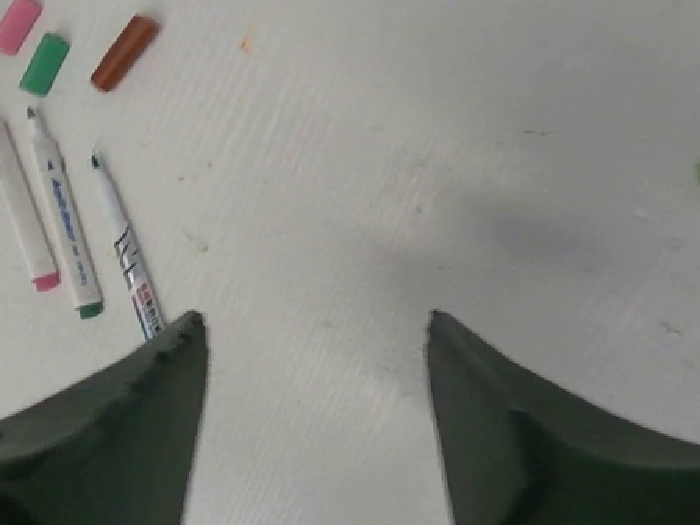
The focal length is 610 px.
How far away from the viewer does point (366, 433) sit? I need it in centimetres.
27.5 cm
point (563, 47) vs point (66, 121), which is further away
point (66, 121)
Depth reading at point (350, 332)? I need it in centimetres.
27.2 cm
please estimate depth for point (27, 522)
I need it in centimetres.
5.7 cm
Depth reading at point (299, 89)? I need it in centimetres.
26.6 cm
Point (366, 433) from point (66, 121), distance? I need it in centimetres.
21.4 cm
What's the z-distance of point (413, 107) from the camera? I need it in centimetres.
25.3 cm
Point (27, 522) is how far from point (563, 47)? I need it in centimetres.
23.6 cm
